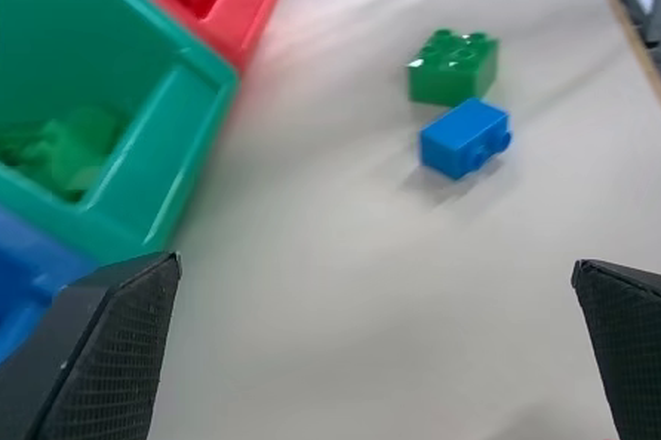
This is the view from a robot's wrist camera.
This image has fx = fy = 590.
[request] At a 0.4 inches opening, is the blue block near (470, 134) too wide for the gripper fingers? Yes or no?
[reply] yes
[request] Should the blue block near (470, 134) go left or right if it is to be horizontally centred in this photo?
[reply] left
